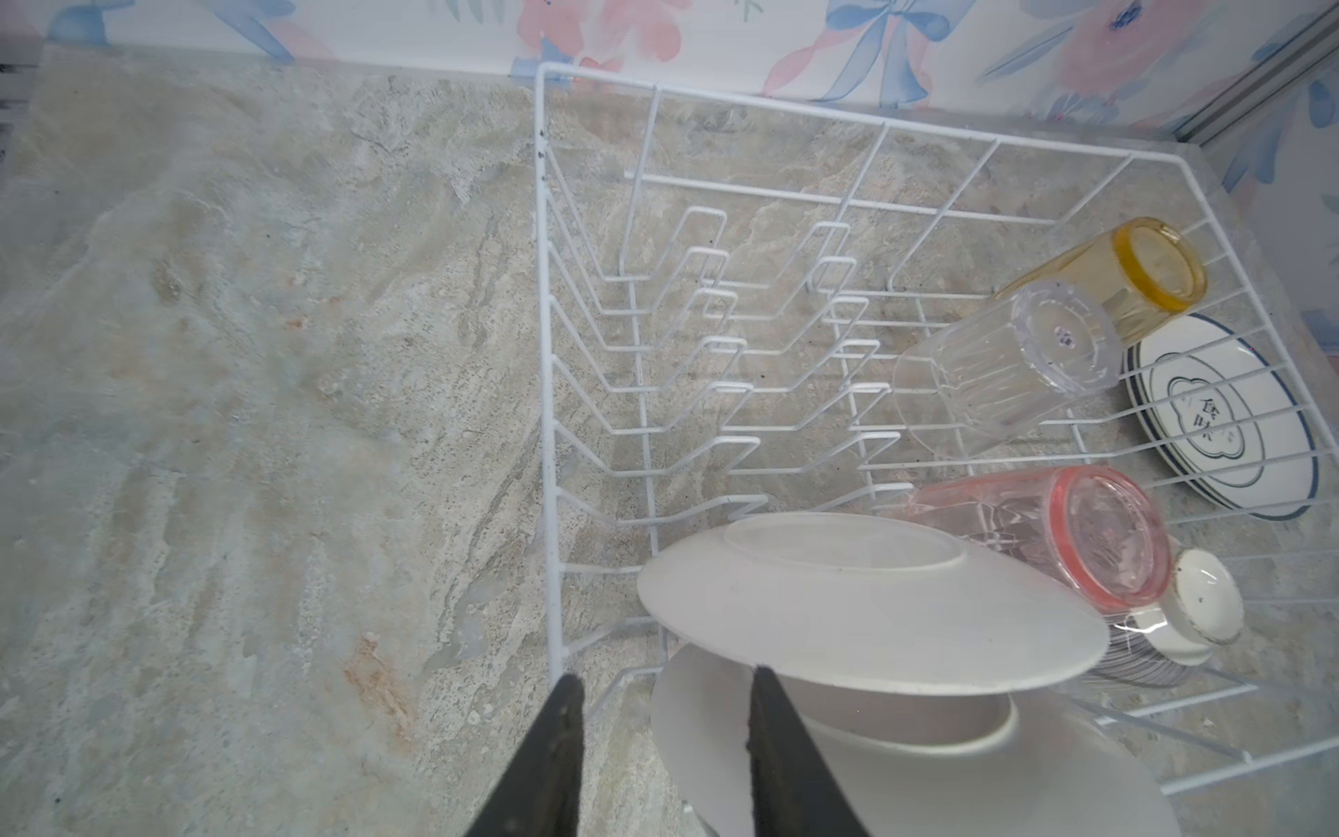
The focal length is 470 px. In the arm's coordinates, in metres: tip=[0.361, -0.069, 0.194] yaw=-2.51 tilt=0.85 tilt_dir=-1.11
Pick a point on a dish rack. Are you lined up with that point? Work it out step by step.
Dish rack: pixel (760, 239)
Spot straight below the gripper: (591, 652)
Gap right in the picture ≈ 0.123 m
Gap up in the picture ≈ 0.284 m
Picture right, in the arm's axes = (cos(yaw), sin(yaw)) = (cos(-2.51), sin(-2.51)) = (-0.807, -0.590)
Picture up, in the arm's axes = (-sin(yaw), cos(yaw)) = (0.590, -0.807)
Move = gap right × picture right + gap up × picture up = 0.123 × (-0.807, -0.590) + 0.284 × (0.590, -0.807) = (0.068, -0.302) m
Target = tip + move = (0.361, -0.069) + (0.068, -0.302) = (0.429, -0.371) m
Distance to move = √(0.068² + (-0.302)²) = 0.310 m
Lined up (within 0.02 m)? 0.310 ≥ 0.02, so no
